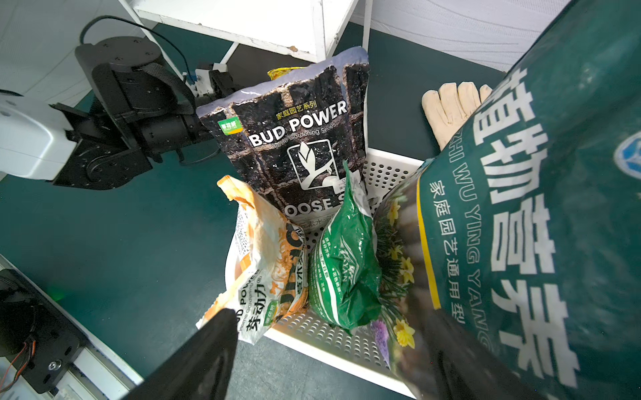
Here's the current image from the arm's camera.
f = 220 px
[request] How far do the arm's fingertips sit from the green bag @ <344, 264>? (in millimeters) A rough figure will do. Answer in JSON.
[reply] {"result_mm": 98}
